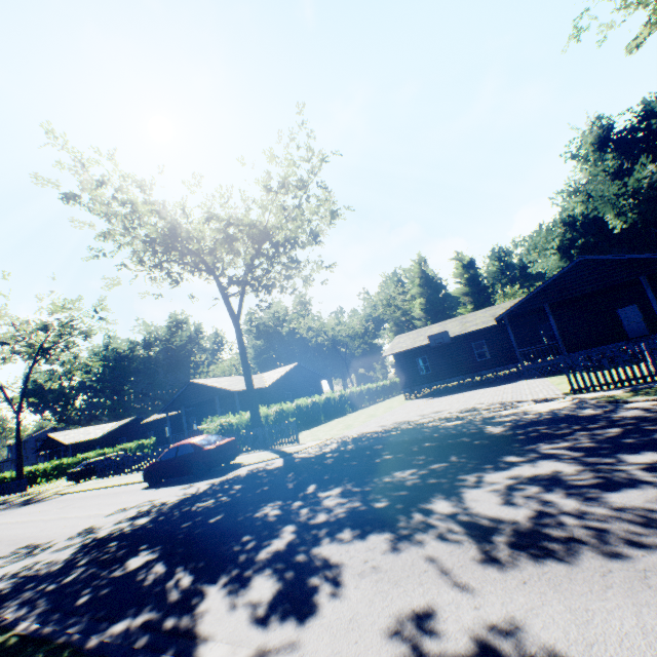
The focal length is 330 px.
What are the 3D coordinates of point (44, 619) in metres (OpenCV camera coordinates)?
(-3.98, 4.08, 4.60)

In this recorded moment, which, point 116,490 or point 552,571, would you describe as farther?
point 116,490

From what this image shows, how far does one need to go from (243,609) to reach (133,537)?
5464 mm

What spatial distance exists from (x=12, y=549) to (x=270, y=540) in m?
9.24

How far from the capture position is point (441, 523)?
454 centimetres

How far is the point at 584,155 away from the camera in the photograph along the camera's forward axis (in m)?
36.1

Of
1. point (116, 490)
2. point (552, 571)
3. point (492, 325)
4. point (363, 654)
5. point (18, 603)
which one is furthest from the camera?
point (492, 325)

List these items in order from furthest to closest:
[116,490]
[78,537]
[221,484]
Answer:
[116,490] > [221,484] > [78,537]

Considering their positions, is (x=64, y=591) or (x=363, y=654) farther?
(x=64, y=591)

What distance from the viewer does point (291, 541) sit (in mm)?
5164

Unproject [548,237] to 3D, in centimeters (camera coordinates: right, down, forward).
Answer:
(2595, -1071, 3872)

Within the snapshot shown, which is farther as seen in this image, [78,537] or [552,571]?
[78,537]

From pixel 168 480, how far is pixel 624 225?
4179 cm

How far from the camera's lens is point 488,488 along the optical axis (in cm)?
534

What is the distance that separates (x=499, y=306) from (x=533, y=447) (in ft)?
89.5

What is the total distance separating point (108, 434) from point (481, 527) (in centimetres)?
6475

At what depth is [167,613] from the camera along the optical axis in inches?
156

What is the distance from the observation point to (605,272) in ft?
66.2

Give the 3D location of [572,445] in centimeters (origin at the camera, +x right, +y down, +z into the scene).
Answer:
(478, 228, 644)

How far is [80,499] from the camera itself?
16719 millimetres

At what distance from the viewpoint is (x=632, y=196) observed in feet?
91.4

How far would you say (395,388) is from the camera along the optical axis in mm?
50344

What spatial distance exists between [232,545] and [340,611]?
3070mm
